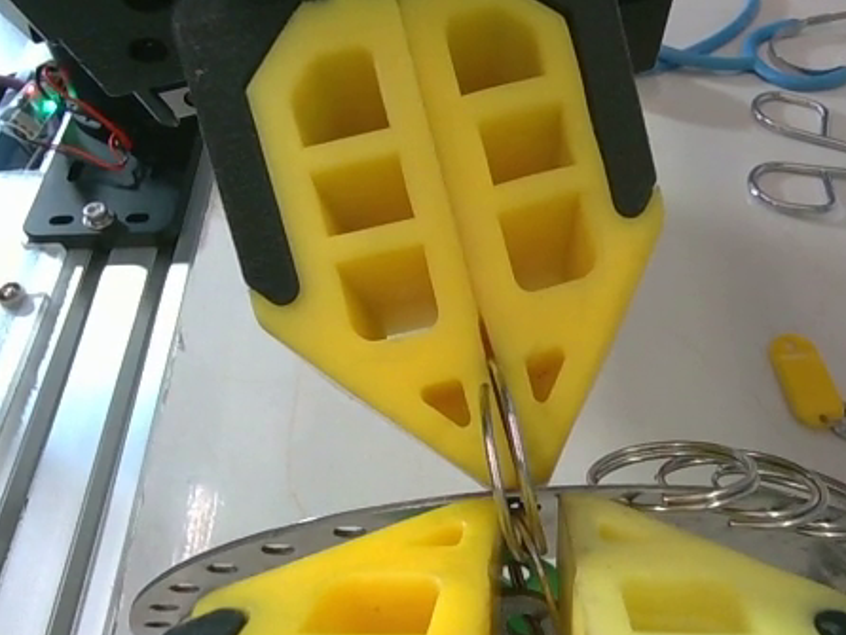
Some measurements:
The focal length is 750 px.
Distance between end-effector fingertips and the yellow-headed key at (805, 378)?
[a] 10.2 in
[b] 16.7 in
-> [a]
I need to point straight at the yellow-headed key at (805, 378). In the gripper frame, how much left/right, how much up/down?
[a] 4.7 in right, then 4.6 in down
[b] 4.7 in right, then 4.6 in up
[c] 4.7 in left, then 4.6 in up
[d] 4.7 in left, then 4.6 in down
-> [a]
